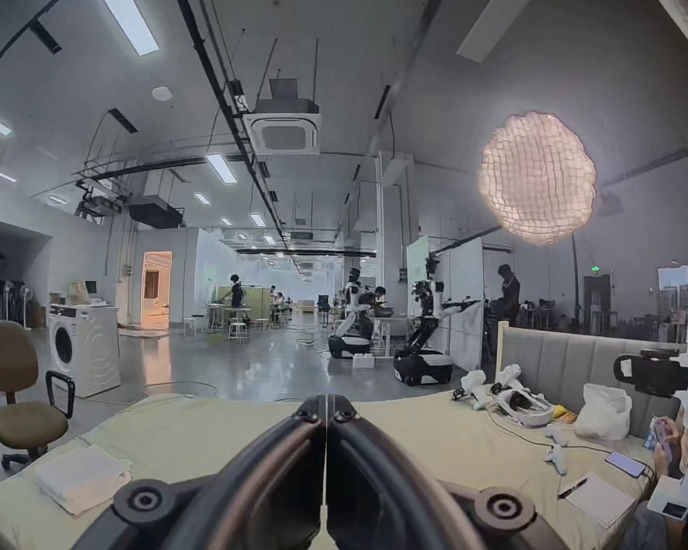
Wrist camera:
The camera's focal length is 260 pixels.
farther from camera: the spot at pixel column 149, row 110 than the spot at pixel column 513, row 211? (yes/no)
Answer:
yes
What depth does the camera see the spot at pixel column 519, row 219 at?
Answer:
1.45 m.
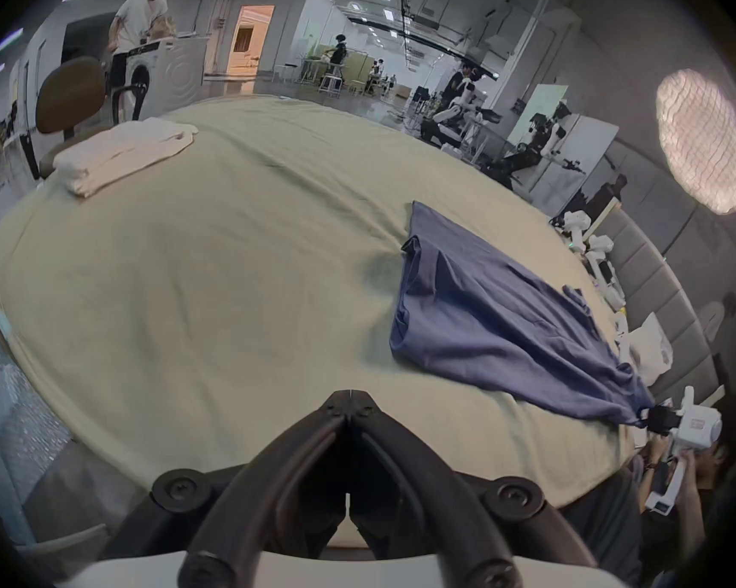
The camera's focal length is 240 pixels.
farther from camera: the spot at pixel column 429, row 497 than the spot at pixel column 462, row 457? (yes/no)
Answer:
no
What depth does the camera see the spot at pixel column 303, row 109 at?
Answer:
0.67 m.
